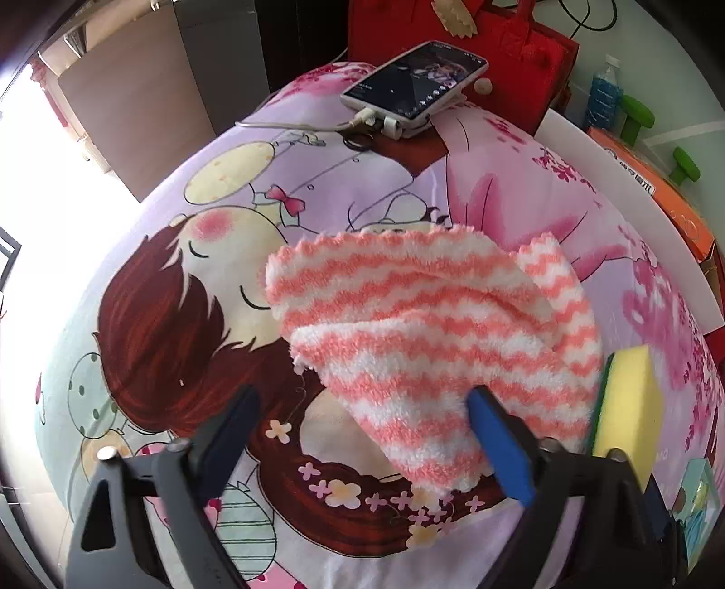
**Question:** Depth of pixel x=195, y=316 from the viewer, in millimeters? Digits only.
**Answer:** 132

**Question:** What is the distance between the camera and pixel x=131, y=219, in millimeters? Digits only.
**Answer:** 153

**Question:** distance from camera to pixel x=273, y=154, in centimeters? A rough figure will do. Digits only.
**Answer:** 16

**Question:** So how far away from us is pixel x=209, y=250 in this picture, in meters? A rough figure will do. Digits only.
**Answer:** 0.14

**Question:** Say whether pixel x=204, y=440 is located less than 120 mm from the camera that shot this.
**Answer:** Yes.

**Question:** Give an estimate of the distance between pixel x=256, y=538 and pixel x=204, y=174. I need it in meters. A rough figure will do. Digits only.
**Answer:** 0.23

